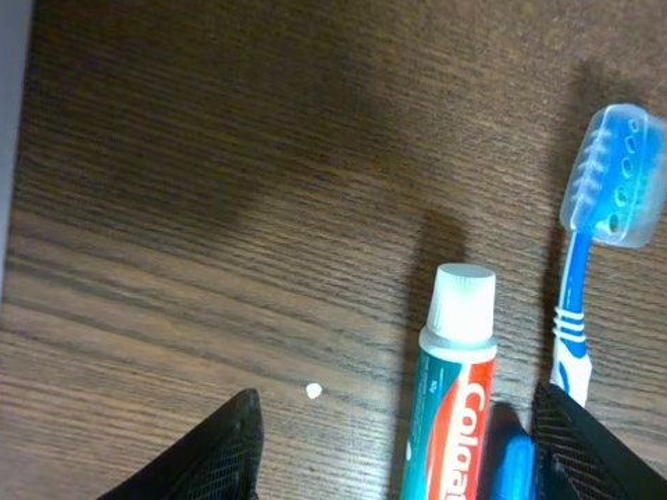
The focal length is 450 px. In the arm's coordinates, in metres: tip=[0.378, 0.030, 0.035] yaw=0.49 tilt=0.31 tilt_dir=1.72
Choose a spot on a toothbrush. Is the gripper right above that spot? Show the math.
Toothbrush: at (624, 165)
Spot straight below the gripper: (365, 340)
Offset right in the picture ≈ 0.068 m
Offset up in the picture ≈ 0.052 m
Picture right, in the arm's axes = (cos(yaw), sin(yaw)) = (cos(0.49), sin(0.49)) = (0.882, 0.471)
Picture up, in the arm's axes = (-sin(yaw), cos(yaw)) = (-0.471, 0.882)
Move = offset right · picture right + offset up · picture up = 0.068 · (0.882, 0.471) + 0.052 · (-0.471, 0.882) = (0.035, 0.078) m
Target = tip + move = (0.378, 0.030) + (0.035, 0.078) = (0.413, 0.108) m
Distance to move = √(0.035² + 0.078²) = 0.085 m
Lined up (within 0.02 m)? 0.085 ≥ 0.02, so no
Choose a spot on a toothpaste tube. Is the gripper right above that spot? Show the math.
Toothpaste tube: at (457, 342)
Spot straight below the gripper: (365, 340)
Offset right in the picture ≈ 0.023 m
Offset up in the picture ≈ 0.006 m
Picture right, in the arm's axes = (cos(yaw), sin(yaw)) = (cos(0.49), sin(0.49)) = (0.882, 0.471)
Picture up, in the arm's axes = (-sin(yaw), cos(yaw)) = (-0.471, 0.882)
Move = offset right · picture right + offset up · picture up = 0.023 · (0.882, 0.471) + 0.006 · (-0.471, 0.882) = (0.017, 0.016) m
Target = tip + move = (0.378, 0.030) + (0.017, 0.016) = (0.395, 0.046) m
Distance to move = √(0.017² + 0.016²) = 0.023 m
Lined up (within 0.02 m)? 0.023 ≥ 0.02, so no
